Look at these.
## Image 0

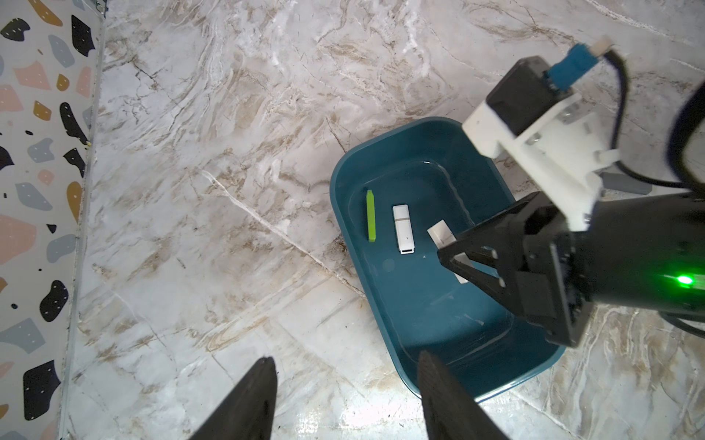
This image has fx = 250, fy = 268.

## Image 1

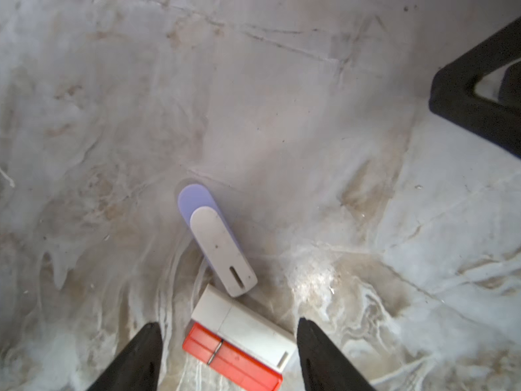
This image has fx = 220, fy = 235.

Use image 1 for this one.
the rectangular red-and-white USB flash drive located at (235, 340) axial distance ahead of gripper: 0.9 cm
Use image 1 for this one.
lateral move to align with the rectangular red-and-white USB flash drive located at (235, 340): right by 0.2 cm
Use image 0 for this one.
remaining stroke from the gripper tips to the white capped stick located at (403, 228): 19.5 cm
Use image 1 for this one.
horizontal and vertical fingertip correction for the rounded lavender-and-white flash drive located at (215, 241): left by 0.8 cm; up by 1.9 cm
